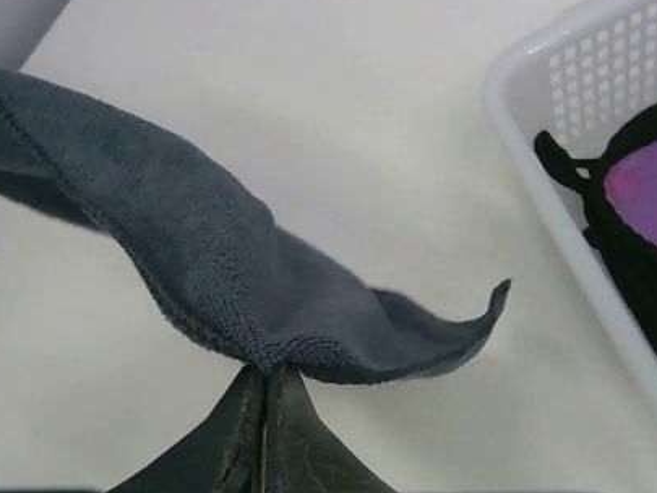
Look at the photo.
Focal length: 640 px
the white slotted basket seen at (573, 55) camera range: 39.6 centimeters
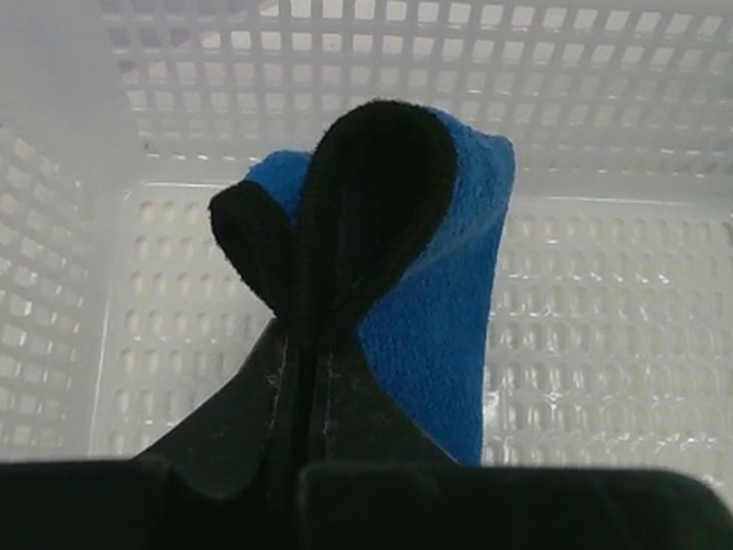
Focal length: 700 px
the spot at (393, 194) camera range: 11.8 centimeters
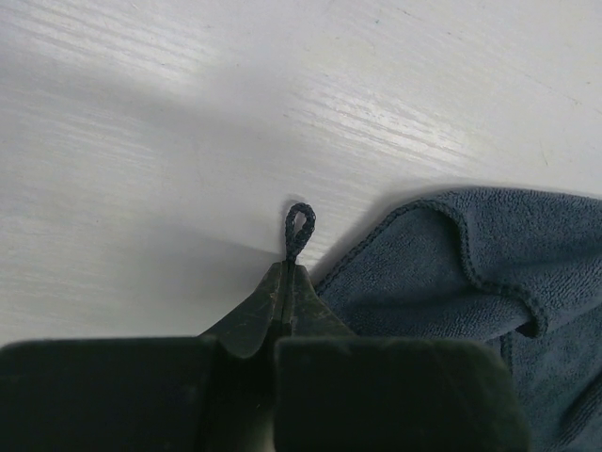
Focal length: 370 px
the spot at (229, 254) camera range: 14.2 centimeters
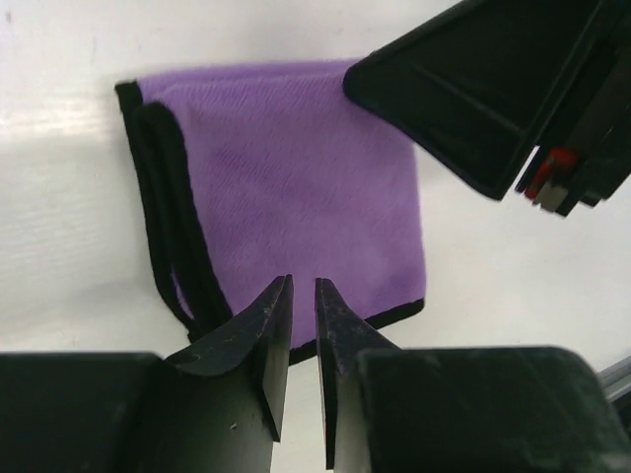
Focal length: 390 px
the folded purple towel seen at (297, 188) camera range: 19.2 centimeters
